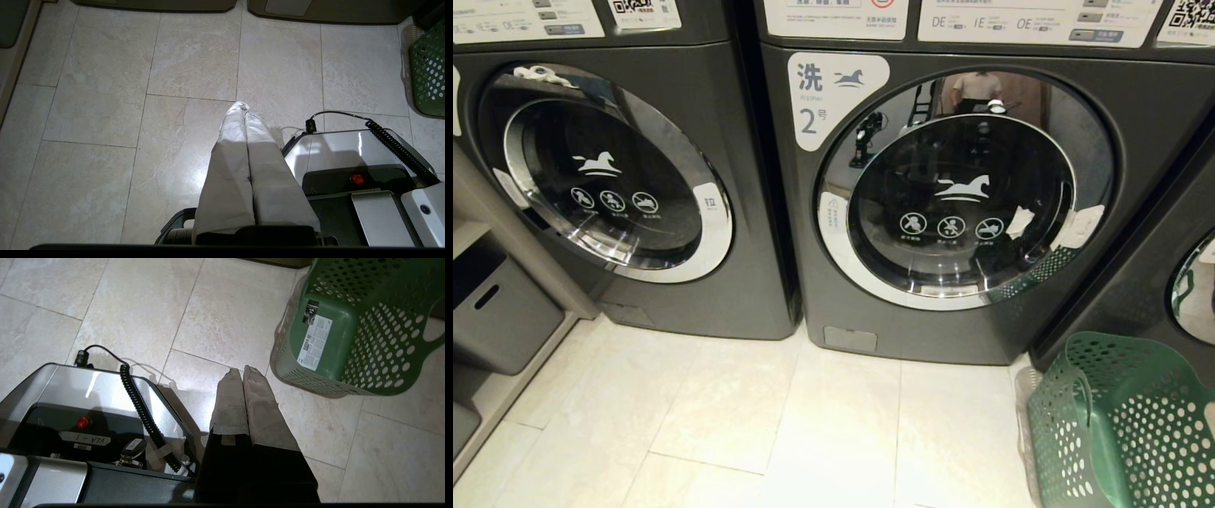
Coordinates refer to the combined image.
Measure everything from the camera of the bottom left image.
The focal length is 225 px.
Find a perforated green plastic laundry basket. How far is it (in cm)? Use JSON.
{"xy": [365, 327], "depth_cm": 70.9}
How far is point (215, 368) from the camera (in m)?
0.774
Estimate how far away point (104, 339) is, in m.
0.794
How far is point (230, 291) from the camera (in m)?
0.807
